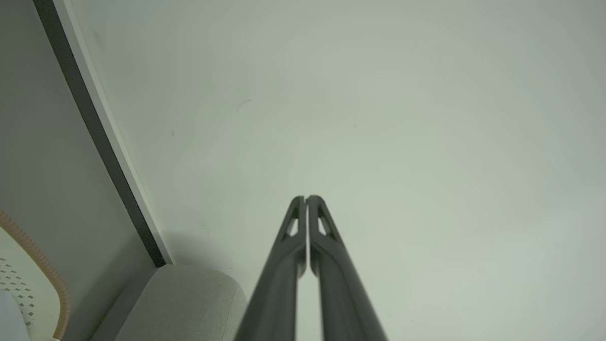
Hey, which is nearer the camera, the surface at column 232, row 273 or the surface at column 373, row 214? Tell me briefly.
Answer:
Closer: the surface at column 373, row 214
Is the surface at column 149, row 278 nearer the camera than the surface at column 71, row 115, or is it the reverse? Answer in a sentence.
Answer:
The surface at column 71, row 115 is nearer.
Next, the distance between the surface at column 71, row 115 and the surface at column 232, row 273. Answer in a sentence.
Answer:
My estimate is 621 millimeters.
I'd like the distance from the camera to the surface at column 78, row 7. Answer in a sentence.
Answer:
The camera is 435 millimeters from the surface at column 78, row 7.
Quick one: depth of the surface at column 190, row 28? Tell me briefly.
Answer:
Around 455 millimeters.
